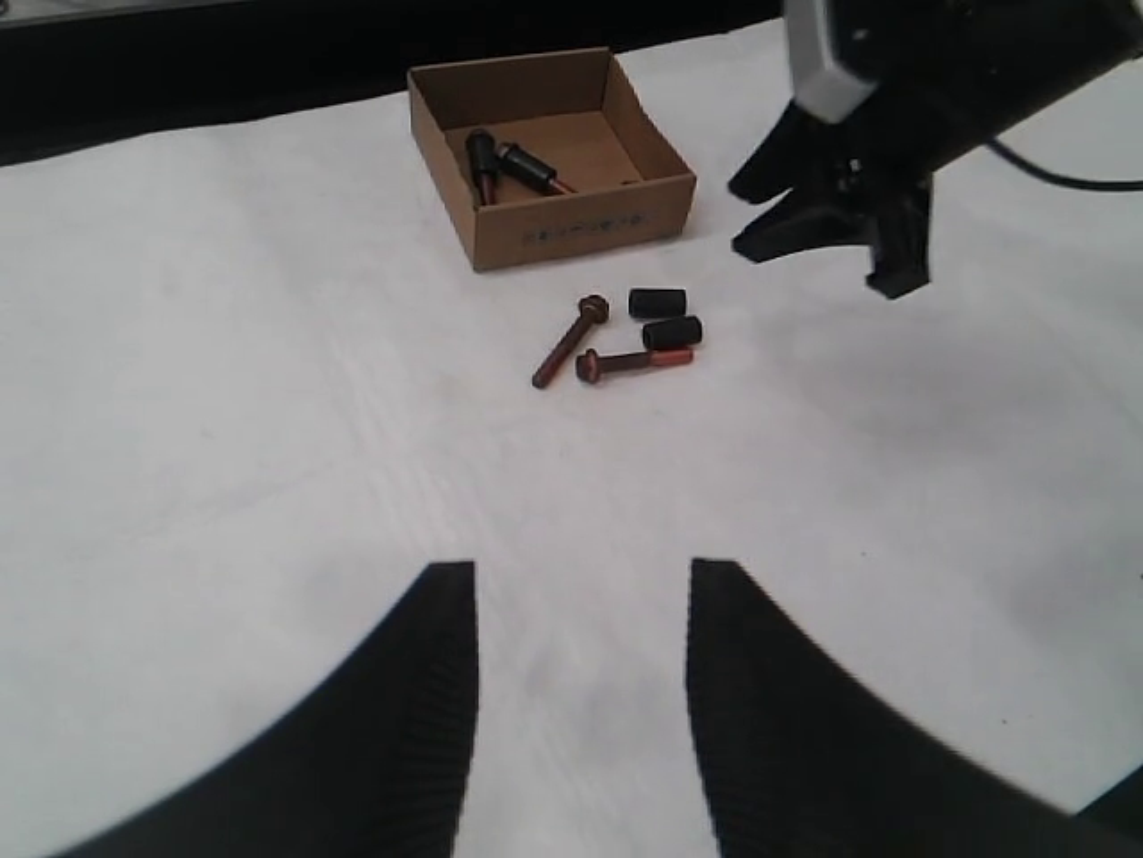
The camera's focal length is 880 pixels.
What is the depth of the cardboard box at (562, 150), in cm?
57.5
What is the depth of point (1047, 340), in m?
0.564
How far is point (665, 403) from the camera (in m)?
0.497
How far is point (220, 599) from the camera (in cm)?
40.1
